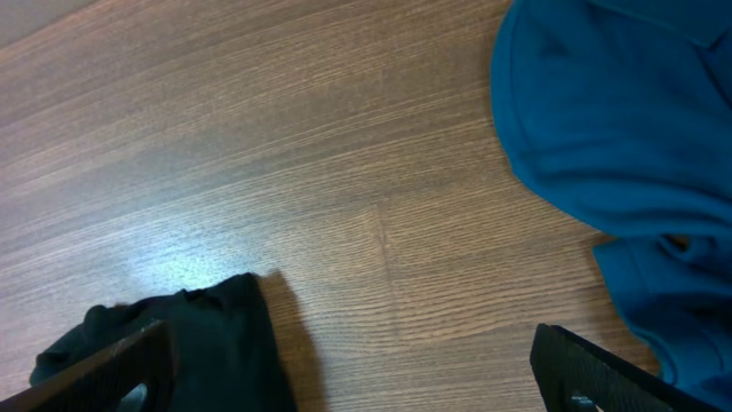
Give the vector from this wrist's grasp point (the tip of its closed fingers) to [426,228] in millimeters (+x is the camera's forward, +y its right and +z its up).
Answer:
(165, 45, 18)

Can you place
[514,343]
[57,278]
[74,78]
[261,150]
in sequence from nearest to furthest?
1. [514,343]
2. [261,150]
3. [57,278]
4. [74,78]

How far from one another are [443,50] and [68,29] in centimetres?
38.3

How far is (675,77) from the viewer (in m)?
0.22

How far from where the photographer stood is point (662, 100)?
0.22 m

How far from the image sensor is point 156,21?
35.0cm

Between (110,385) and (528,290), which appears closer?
(110,385)

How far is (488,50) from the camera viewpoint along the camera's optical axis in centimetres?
26.8

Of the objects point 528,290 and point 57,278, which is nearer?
point 528,290

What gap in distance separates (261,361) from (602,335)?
0.720ft

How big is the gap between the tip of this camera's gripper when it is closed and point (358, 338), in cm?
17.5

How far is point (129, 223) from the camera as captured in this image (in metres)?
0.32

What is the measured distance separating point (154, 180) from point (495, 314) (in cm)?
29.6

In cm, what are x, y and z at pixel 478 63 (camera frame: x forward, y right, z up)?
(26.8, 8.4, 10.2)

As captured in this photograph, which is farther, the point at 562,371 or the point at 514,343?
the point at 514,343

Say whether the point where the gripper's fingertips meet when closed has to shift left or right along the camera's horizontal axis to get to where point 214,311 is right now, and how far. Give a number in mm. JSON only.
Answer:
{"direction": "left", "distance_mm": 100}

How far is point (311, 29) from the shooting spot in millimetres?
307

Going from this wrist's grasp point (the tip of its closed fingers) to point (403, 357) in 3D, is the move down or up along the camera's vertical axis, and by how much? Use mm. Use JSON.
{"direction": "down", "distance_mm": 69}

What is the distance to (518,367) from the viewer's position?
23.3 centimetres

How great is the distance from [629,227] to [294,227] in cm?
22.0

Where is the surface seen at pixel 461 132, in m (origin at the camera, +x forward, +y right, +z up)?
(0.264, 0.070, 0.052)

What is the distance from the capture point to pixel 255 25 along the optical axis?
1.052ft

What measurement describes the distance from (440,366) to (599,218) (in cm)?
13.6

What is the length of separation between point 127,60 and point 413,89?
0.28 meters

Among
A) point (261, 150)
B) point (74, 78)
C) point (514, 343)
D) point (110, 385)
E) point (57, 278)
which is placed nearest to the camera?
point (110, 385)

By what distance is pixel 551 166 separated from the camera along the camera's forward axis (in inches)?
9.31

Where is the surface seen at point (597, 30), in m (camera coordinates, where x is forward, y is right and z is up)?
(0.239, 0.153, 0.113)
